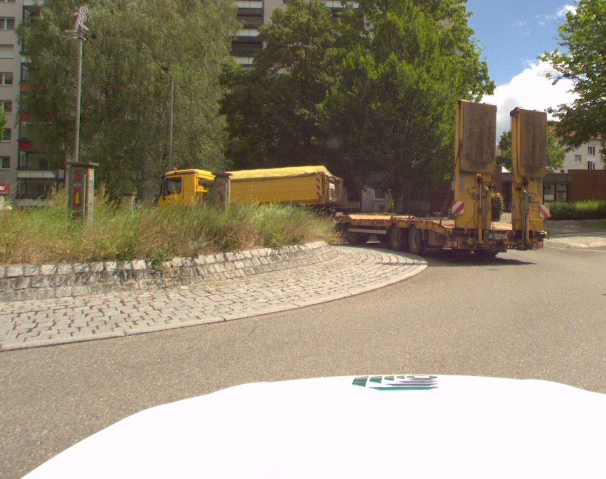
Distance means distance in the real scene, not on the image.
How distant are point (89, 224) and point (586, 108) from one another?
97.0ft

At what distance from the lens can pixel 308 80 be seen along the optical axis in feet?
98.4

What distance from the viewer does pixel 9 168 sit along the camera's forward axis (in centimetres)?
5633

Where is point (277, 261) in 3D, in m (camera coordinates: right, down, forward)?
(-0.35, 0.34, 9.44)

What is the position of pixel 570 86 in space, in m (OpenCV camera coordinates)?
(17.00, -9.46, 29.93)

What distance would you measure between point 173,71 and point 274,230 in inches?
872

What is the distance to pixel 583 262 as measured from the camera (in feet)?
37.7

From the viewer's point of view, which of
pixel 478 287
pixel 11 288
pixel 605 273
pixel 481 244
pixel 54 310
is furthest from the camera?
pixel 481 244

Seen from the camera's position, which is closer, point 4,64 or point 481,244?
point 481,244

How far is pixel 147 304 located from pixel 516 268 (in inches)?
281

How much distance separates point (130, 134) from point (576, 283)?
27.1m

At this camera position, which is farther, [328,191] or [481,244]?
[328,191]

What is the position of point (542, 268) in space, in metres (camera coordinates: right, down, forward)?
(4.99, 0.62, 10.29)

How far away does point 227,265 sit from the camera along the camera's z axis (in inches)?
341

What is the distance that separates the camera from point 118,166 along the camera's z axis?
30.7m

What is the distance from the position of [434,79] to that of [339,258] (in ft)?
49.7

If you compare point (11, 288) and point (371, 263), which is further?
point (371, 263)

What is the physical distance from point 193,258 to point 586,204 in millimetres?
32894

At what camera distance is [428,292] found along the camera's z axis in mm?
7657

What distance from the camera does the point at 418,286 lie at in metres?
8.09

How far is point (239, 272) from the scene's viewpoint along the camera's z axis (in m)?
8.68

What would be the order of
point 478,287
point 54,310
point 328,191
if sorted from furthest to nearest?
point 328,191
point 478,287
point 54,310

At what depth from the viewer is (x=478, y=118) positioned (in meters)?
10.6
